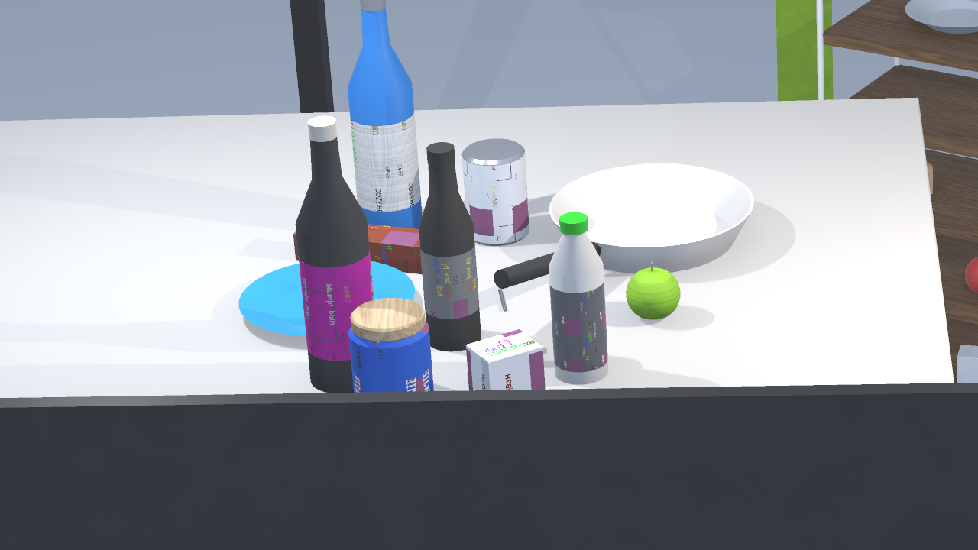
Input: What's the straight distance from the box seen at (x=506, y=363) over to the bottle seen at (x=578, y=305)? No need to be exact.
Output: about 0.1 metres
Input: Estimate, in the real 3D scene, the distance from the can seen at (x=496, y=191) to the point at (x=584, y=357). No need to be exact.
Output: about 0.4 metres
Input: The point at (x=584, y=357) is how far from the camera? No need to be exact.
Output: about 3.2 metres
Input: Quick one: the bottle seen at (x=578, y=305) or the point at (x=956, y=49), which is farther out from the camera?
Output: the point at (x=956, y=49)
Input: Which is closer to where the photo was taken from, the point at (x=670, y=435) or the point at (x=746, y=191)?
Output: the point at (x=670, y=435)
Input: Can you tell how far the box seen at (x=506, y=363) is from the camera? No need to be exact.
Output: about 3.1 metres
